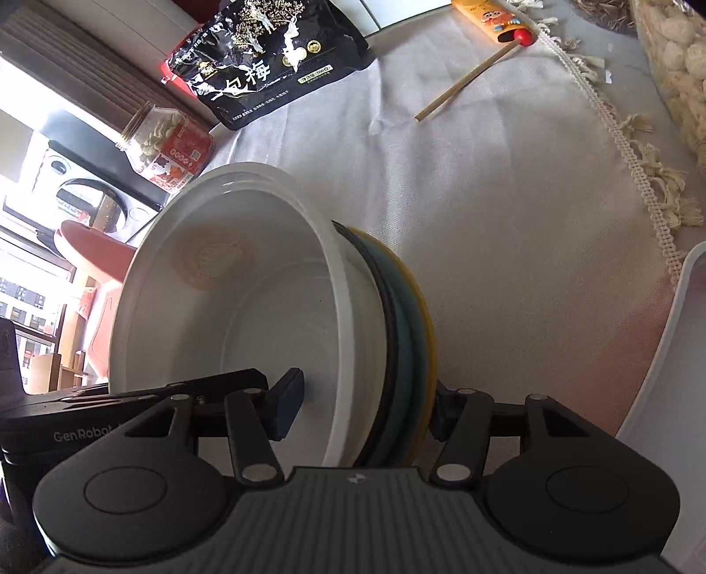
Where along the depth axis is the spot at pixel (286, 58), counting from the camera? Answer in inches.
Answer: approximately 12in
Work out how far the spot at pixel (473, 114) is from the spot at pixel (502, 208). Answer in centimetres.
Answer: approximately 10cm
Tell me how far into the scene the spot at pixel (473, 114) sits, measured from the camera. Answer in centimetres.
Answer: approximately 22cm
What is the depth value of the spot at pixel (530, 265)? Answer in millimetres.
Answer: approximately 169mm
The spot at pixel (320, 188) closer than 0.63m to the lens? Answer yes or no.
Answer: yes
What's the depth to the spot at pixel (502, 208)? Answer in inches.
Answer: approximately 7in
